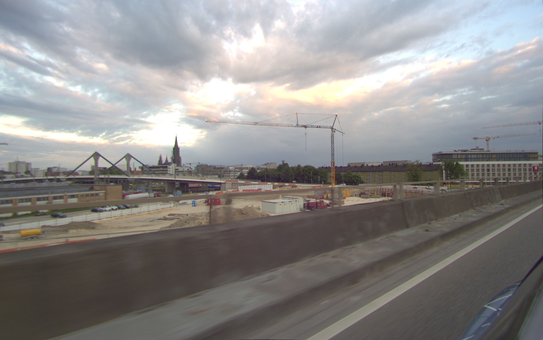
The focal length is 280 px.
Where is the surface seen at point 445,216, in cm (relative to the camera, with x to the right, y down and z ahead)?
(482, 129, 760)

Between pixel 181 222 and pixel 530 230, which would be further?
pixel 181 222

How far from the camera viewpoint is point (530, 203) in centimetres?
1218

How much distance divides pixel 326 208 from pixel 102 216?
6246cm

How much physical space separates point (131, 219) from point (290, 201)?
44.5 m

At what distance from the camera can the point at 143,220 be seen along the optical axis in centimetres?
7548

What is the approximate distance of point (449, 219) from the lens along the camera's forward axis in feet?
23.4

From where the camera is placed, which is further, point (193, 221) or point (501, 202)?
point (193, 221)

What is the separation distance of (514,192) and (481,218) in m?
8.35

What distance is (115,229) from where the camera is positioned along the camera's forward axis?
185ft

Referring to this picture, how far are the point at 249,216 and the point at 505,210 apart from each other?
1624 inches

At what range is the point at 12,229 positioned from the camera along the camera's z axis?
59.1 meters

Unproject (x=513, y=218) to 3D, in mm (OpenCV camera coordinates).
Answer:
(7443, 1518, 8520)

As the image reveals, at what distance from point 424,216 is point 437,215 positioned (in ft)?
2.85

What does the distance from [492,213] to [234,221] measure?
40896 millimetres

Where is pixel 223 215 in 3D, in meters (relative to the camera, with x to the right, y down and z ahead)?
(-7.54, 7.96, 47.77)

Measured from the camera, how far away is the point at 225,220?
154 feet

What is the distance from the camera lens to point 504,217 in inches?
344

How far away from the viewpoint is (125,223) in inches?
2782

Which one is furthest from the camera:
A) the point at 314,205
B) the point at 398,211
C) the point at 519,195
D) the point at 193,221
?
the point at 314,205

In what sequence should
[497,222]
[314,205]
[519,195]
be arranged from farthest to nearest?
[314,205], [519,195], [497,222]

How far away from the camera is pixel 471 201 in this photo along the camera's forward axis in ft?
30.2

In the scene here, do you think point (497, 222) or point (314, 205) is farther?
point (314, 205)
